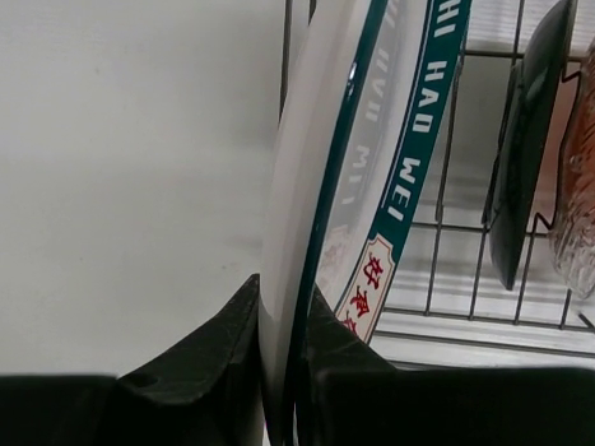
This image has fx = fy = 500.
[request] How far is pixel (182, 83) from me, looking through this camera in cm? No need to be exact.
[reply] Close to 34 centimeters.
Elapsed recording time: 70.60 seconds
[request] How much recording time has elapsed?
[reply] The elapsed recording time is 70.60 seconds.
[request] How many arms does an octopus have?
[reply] An octopus has eight arms.
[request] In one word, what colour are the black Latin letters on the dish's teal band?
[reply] White
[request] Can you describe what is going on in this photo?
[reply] A dark gripper is holding a dish with a teal band along its edge, next to a metal wire rack. A dark plate stands upright in the rack, and a textured, see-through orange item is at the right edge. A plain pale surface fills the left side.
